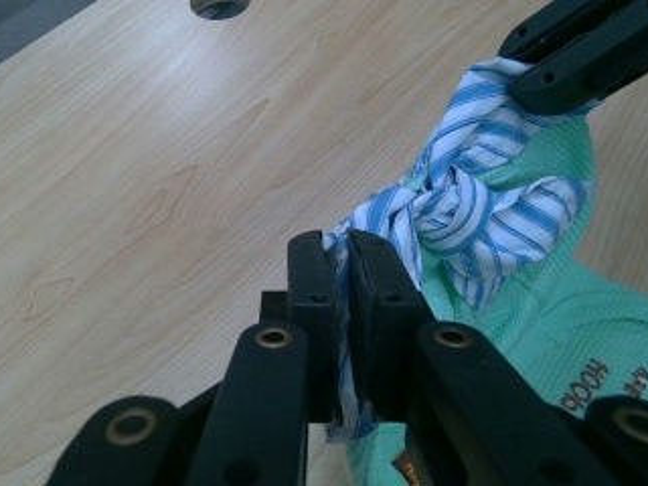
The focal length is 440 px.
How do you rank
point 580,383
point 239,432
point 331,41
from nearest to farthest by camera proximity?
point 239,432 < point 580,383 < point 331,41

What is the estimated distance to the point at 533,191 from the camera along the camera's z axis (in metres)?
0.130

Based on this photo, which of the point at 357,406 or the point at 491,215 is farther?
the point at 491,215

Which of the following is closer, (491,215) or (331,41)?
(491,215)

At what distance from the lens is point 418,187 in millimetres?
116

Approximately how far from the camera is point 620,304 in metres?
0.233

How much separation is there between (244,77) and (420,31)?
14.0cm

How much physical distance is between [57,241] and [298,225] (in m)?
0.142

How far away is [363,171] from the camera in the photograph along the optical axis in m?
0.277

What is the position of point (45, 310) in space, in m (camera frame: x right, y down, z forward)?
(-0.152, 0.037, 0.227)

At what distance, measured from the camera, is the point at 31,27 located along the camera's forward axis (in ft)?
3.710

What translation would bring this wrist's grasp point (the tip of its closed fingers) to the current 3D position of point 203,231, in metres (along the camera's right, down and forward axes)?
(-0.071, -0.014, 0.139)

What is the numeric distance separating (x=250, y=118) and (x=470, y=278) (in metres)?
0.206

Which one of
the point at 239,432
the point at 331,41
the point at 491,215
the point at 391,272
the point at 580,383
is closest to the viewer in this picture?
the point at 239,432

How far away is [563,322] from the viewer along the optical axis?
23.0 centimetres

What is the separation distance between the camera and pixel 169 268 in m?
0.242

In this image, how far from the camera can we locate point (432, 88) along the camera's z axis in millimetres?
312

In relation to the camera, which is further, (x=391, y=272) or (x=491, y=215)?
(x=491, y=215)

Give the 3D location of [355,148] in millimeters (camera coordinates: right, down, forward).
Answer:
(20, -60, 285)

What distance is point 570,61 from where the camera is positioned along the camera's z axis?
128mm

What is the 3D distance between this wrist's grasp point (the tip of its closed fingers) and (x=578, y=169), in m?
0.088

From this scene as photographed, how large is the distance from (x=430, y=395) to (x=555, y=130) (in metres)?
0.110

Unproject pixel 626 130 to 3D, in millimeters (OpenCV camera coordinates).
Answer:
(195, -73, 298)

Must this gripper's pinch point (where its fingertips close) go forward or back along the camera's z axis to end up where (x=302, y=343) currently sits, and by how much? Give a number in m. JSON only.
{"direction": "back", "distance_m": 0.045}

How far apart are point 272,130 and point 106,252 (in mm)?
129

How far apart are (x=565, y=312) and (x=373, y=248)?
0.184 meters

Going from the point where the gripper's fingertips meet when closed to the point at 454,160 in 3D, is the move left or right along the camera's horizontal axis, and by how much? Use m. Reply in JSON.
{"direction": "right", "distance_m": 0.036}
